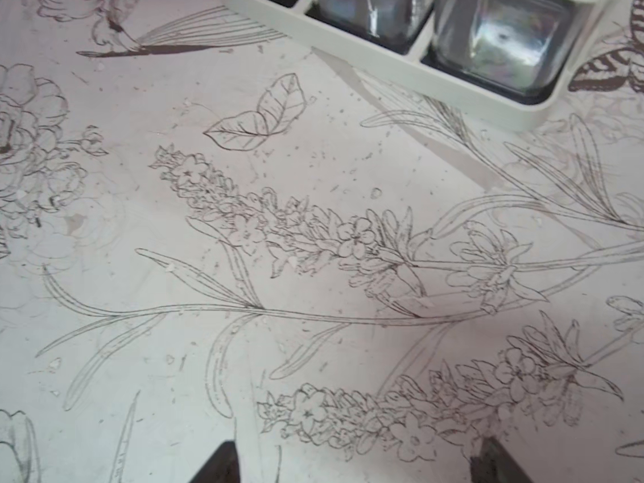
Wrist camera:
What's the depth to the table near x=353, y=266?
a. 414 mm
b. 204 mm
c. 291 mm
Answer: b
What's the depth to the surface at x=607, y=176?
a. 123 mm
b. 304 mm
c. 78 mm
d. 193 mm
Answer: d
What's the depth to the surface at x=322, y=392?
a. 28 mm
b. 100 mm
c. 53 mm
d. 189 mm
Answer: d
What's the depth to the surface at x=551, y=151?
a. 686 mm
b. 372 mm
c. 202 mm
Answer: c
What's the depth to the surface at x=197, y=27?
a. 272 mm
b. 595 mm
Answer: a
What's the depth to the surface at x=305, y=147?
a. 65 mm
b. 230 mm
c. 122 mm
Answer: b
